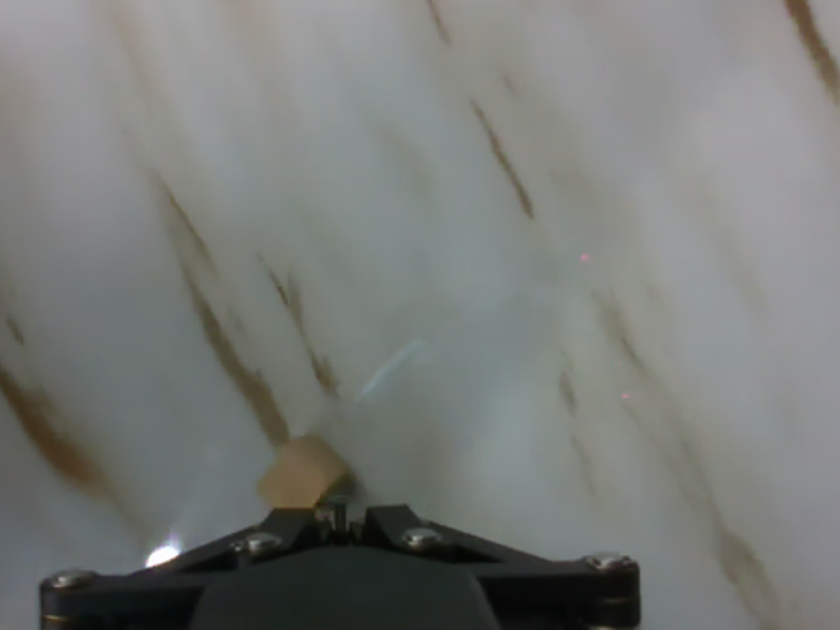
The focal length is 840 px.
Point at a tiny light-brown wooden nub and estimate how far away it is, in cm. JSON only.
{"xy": [309, 472], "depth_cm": 27.4}
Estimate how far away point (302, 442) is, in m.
0.277
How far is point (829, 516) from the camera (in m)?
0.250
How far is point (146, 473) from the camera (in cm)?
28.6
